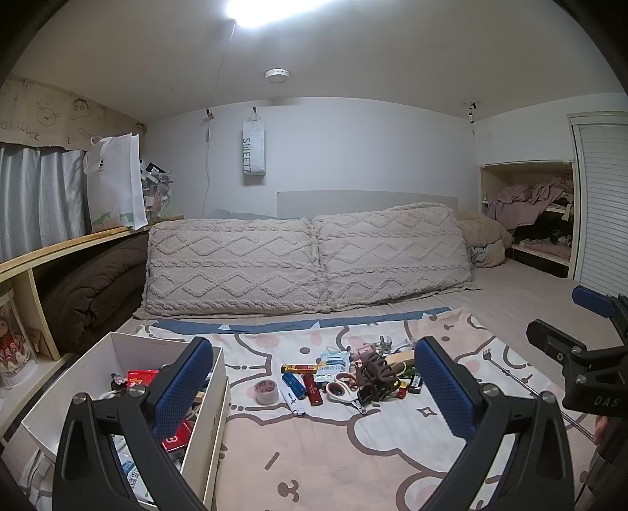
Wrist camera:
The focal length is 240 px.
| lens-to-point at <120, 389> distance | 307 millimeters |
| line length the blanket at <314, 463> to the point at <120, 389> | 370 millimeters |
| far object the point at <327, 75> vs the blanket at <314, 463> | the point at <327, 75> |
